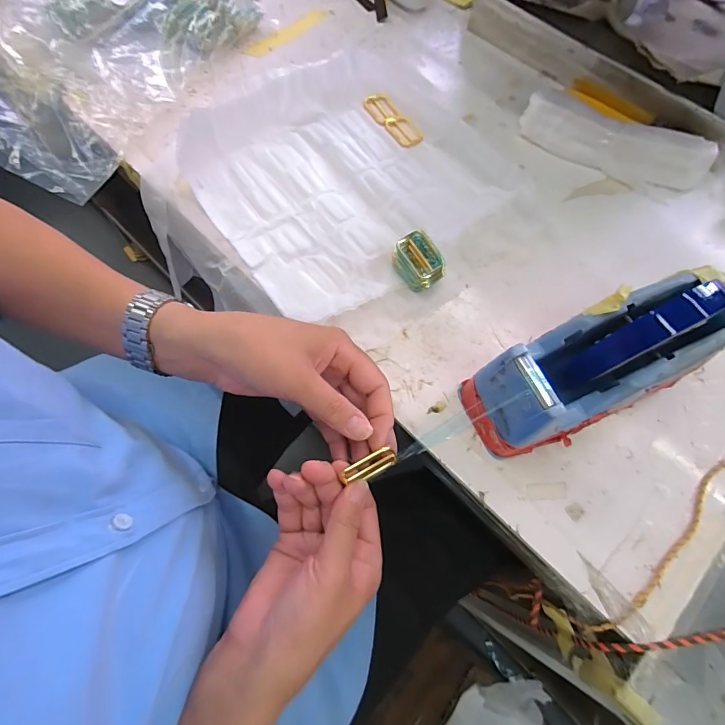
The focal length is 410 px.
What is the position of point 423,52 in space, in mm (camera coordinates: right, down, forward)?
(82, -417, 552)

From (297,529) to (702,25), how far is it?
2.673 ft

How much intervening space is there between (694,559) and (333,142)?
512 millimetres

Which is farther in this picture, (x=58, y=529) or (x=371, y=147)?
(x=371, y=147)

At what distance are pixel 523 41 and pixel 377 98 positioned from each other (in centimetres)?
22.7

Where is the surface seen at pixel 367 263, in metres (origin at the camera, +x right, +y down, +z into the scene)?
(0.005, -0.097, 0.401)

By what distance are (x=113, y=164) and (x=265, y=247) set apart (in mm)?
216

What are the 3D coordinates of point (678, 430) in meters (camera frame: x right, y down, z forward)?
(0.275, 0.059, 0.358)

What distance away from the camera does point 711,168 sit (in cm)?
47.5

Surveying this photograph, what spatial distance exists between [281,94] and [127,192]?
2.651ft

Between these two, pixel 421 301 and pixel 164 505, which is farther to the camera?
pixel 421 301

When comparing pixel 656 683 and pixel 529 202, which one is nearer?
pixel 656 683

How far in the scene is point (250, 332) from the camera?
0.283m

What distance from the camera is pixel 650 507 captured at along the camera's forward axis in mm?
334

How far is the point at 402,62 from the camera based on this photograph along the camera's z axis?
53.1cm

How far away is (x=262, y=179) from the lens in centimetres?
44.0

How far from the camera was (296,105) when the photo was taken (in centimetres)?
47.2

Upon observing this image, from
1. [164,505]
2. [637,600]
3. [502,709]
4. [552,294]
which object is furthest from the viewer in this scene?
[502,709]

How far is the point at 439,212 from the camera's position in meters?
0.429

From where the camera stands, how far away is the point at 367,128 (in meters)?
0.474

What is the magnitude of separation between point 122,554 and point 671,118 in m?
0.686

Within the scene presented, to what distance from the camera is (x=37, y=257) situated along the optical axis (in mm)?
305

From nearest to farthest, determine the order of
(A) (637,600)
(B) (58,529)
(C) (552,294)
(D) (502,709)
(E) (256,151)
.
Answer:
(B) (58,529) → (A) (637,600) → (C) (552,294) → (E) (256,151) → (D) (502,709)
